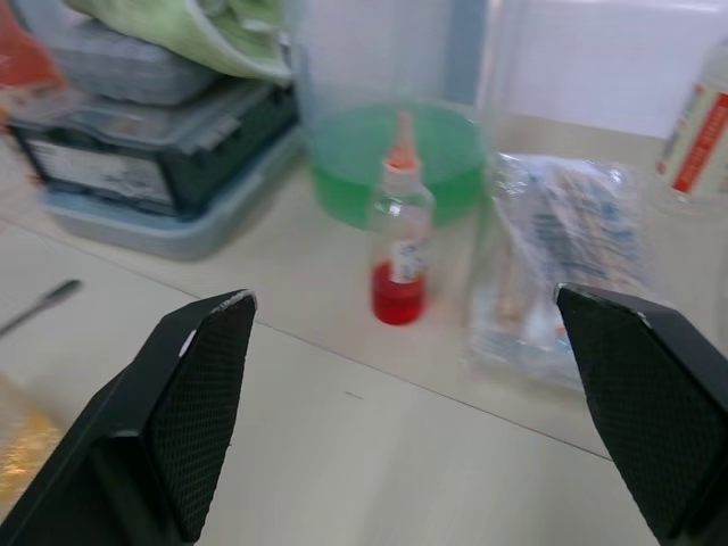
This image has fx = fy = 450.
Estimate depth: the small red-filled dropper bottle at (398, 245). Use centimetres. 25.9 cm
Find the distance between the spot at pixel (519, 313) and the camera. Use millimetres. 252 mm
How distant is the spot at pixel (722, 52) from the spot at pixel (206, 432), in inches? 15.5 in
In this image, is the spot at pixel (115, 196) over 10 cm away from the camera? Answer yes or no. yes
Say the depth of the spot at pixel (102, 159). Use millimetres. 337 mm
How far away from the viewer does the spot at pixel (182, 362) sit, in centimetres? 6.5 cm
